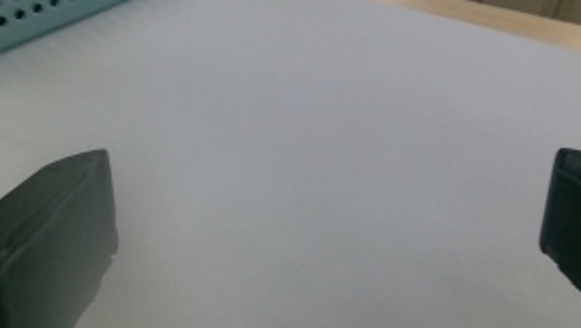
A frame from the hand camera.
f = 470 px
What depth would a depth sensor at the camera report for the surface at (577, 106)? Answer: ~29.3 cm
What depth would a depth sensor at the camera report for the surface at (35, 194)? Answer: ~7.4 cm
What depth would a depth sensor at the camera report for the surface at (204, 11)? Answer: ~40.8 cm
What depth would a depth sensor at the camera report for the surface at (204, 5)? Answer: ~41.9 cm
